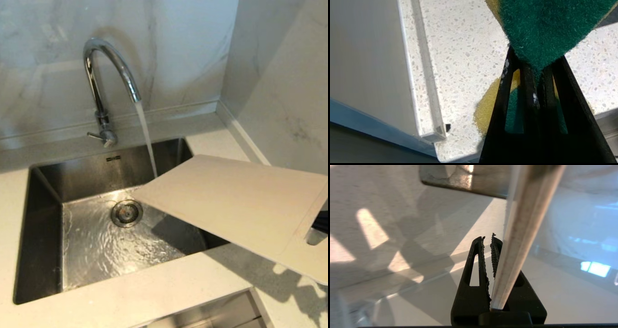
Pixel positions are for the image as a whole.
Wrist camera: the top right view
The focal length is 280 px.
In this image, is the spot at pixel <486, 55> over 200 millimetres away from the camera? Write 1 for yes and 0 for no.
1
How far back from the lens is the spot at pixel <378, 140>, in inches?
I'd say 9.9 inches.
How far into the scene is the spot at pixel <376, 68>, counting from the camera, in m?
That's 0.214 metres.
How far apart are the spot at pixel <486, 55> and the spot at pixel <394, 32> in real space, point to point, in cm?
Somewhere around 11.0 centimetres.
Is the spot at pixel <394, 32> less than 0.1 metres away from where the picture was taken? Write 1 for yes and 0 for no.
0
